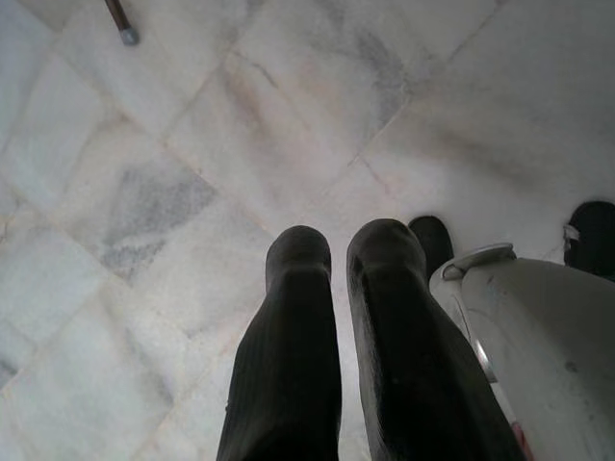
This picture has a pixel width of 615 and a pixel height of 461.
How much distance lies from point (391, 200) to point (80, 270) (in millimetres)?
567

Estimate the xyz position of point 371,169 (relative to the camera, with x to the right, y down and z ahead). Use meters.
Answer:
(0.098, -0.094, 0.606)

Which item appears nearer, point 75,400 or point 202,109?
point 202,109

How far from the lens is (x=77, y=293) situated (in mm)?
720

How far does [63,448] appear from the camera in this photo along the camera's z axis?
761mm

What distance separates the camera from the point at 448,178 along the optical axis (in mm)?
589

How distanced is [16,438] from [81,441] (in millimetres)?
146

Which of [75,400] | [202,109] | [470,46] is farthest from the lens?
[75,400]

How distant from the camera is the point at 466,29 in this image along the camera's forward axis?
0.57 m

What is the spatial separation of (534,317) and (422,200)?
0.46 m

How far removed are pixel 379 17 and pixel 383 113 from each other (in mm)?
143

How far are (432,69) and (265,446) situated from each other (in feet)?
1.99

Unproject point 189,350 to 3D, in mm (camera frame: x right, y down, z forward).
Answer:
(-208, 212, 690)

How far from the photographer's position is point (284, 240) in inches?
4.65

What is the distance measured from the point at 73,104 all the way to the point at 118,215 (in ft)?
0.68

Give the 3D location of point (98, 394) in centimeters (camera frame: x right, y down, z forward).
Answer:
(-39.1, 30.7, 73.4)

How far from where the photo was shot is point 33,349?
75.2 centimetres

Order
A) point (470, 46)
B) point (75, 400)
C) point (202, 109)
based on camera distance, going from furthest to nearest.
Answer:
point (75, 400) > point (202, 109) > point (470, 46)

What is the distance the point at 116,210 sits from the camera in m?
0.69

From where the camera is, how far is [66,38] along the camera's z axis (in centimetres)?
67.5

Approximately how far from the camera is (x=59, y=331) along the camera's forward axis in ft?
2.41
